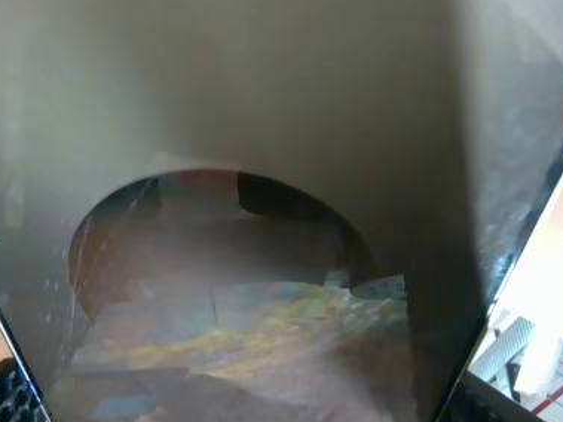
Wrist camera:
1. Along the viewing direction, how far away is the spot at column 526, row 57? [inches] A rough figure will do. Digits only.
2
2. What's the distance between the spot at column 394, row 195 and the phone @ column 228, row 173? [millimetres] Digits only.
22
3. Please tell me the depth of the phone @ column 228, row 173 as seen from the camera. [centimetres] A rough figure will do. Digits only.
6
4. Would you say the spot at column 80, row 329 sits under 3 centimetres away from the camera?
no
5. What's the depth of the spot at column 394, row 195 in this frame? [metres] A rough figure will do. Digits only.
0.07
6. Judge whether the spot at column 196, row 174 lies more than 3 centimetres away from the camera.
yes
